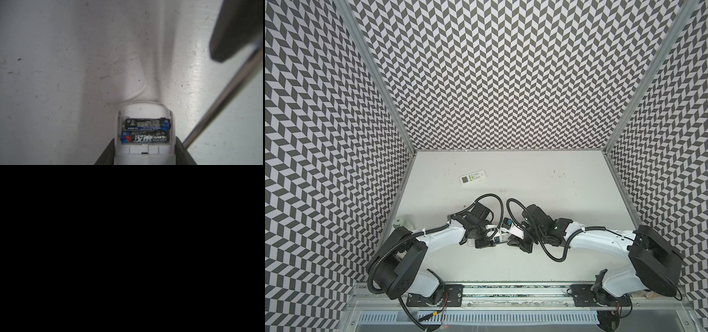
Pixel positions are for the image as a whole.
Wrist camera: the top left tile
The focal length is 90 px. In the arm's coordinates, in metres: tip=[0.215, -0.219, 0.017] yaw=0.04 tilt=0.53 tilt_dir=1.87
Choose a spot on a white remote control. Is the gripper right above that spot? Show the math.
White remote control: at (144, 155)
Spot straight below the gripper: (139, 142)
Error right in the picture: about 0.008 m
Error up in the picture: about 0.002 m
Picture right, in the arm's axes = (cos(yaw), sin(yaw)) = (cos(0.04), sin(0.04)) = (0.999, 0.040)
Picture up, in the arm's axes = (-sin(yaw), cos(yaw)) = (-0.040, 0.999)
Move = error right * picture right + error up * picture up = 0.008 * (0.999, 0.040) + 0.002 * (-0.040, 0.999) = (0.008, 0.002) m
New position = tip + move = (0.215, -0.219) + (0.008, 0.002) = (0.223, -0.217) m
Length of the move = sqrt(0.008^2 + 0.002^2) = 0.008 m
Lined up (within 0.02 m)? 0.008 < 0.02, so yes
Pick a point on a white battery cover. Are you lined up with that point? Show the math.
White battery cover: at (122, 81)
Spot straight below the gripper: (139, 142)
Error right in the picture: about -0.018 m
Error up in the picture: about 0.059 m
Picture right, in the arm's axes = (cos(yaw), sin(yaw)) = (cos(0.04), sin(0.04)) = (0.999, 0.040)
Picture up, in the arm's axes = (-sin(yaw), cos(yaw)) = (-0.040, 0.999)
Move = error right * picture right + error up * picture up = -0.018 * (0.999, 0.040) + 0.059 * (-0.040, 0.999) = (-0.020, 0.058) m
New position = tip + move = (0.215, -0.219) + (-0.020, 0.058) = (0.195, -0.161) m
Length of the move = sqrt((-0.020)^2 + 0.058^2) = 0.061 m
Lined up (within 0.02 m)? 0.061 >= 0.02, so no
